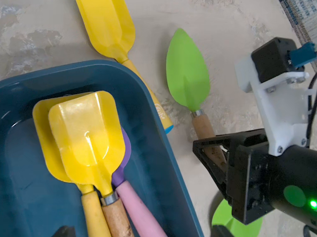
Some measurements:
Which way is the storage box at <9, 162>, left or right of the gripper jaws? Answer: Left.
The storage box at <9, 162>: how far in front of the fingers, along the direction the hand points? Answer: 108 millimeters.
